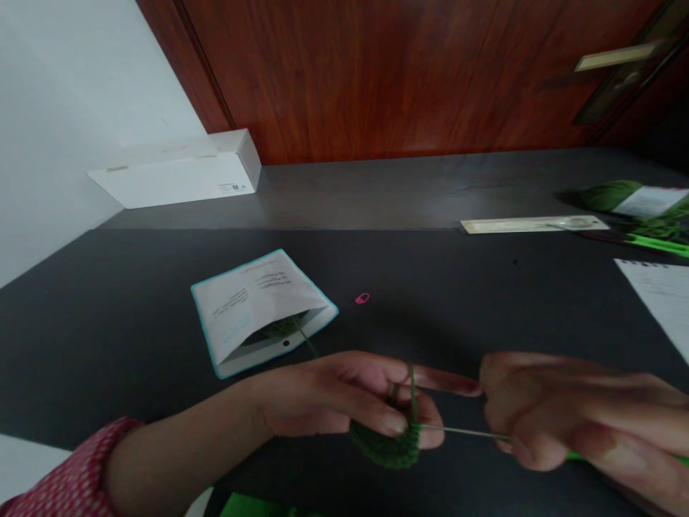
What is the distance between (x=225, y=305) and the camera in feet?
0.894

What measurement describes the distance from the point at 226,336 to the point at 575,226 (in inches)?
21.11

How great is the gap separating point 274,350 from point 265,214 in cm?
35.3

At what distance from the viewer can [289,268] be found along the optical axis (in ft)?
1.033

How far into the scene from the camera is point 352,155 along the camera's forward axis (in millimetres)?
675

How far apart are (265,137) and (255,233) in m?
0.448

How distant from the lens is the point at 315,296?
26.6 cm

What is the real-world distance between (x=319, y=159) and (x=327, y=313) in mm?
649

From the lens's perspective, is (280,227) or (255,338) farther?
(280,227)

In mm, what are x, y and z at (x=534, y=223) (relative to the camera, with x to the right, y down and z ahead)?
(296, -73, 401)

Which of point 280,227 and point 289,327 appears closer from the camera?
point 289,327

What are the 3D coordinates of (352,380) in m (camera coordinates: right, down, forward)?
(0.004, 0.113, 0.164)

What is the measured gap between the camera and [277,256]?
13.53 inches

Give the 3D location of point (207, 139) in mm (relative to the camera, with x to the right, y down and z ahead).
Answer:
(-349, -401, 529)

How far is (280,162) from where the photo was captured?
692mm

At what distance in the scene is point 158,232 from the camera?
16.93 inches

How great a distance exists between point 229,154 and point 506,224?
54.6cm

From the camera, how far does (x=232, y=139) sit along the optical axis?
19.94 inches

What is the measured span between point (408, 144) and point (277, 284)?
64.0 centimetres

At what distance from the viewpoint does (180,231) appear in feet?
1.426
